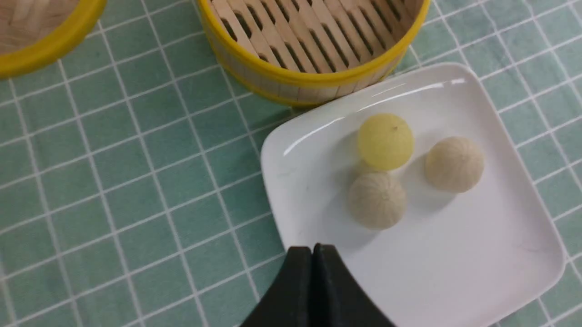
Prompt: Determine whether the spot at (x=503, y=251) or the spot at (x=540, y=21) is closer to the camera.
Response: The spot at (x=503, y=251).

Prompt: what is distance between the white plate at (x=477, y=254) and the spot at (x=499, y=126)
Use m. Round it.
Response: 0.13 m.

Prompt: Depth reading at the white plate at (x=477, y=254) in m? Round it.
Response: 0.39 m.

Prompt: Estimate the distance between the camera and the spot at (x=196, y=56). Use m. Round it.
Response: 0.43 m.

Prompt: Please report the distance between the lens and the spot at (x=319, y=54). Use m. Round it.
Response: 0.41 m.

